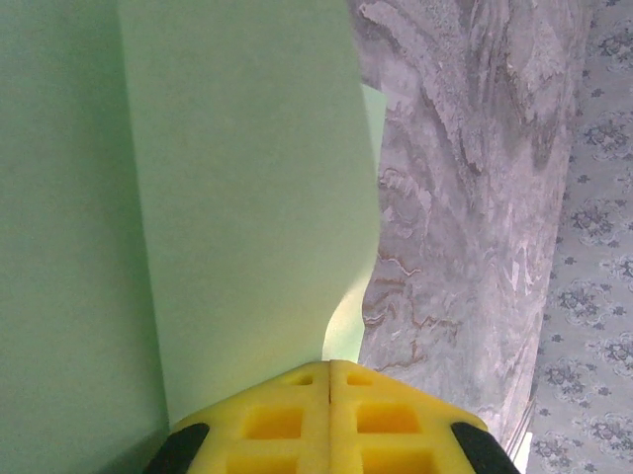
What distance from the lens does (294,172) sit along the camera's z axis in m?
0.074

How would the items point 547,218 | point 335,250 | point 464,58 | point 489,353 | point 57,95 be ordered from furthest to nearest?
point 547,218 → point 489,353 → point 464,58 → point 335,250 → point 57,95

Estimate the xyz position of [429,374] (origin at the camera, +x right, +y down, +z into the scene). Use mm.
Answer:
(48, 61, 172)

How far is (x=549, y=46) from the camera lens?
0.276 meters

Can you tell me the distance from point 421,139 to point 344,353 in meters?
0.074

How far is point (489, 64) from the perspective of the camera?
0.573 ft

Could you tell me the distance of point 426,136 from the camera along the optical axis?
0.133 metres

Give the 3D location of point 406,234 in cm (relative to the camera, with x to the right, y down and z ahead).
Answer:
(2.9, -0.1, 13.2)

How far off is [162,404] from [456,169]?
139mm

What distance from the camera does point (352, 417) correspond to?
6.6cm

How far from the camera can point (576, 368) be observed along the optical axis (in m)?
0.541

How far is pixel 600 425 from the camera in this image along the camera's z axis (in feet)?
1.724

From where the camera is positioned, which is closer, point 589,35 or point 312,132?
point 312,132

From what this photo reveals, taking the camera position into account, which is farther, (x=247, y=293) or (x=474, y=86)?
(x=474, y=86)

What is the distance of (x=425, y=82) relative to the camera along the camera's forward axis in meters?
0.127

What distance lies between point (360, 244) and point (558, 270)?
563 millimetres

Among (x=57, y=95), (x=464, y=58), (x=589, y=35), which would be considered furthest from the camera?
(x=589, y=35)

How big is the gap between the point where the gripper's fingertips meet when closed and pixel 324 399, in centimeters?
2.3

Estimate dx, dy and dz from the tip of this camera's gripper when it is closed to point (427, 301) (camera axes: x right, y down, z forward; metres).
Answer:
(0.042, -0.009, 0.064)

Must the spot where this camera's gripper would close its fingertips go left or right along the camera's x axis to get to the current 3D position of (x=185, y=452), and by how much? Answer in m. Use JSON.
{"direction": "left", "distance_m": 0.021}

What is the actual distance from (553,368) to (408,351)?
532 mm

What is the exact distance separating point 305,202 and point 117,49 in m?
0.040

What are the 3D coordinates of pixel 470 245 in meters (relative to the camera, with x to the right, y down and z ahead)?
(0.074, 0.004, 0.192)

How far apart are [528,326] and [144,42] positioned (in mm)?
440

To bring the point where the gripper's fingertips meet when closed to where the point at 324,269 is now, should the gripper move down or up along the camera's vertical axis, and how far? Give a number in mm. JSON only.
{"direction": "up", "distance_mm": 28}

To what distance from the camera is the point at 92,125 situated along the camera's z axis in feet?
0.159
